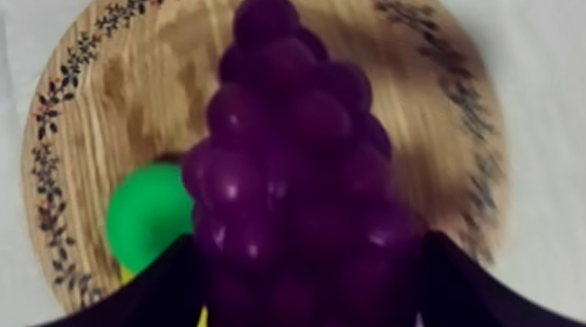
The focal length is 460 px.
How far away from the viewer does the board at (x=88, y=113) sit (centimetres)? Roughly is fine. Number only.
26
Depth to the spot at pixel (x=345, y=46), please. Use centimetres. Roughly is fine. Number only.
26
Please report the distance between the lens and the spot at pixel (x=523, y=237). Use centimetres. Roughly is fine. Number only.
26
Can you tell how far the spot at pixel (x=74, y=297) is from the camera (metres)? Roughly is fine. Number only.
0.26
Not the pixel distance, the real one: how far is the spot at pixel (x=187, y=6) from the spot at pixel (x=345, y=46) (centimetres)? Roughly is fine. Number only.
10
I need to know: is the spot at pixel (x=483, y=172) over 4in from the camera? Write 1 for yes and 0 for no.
1
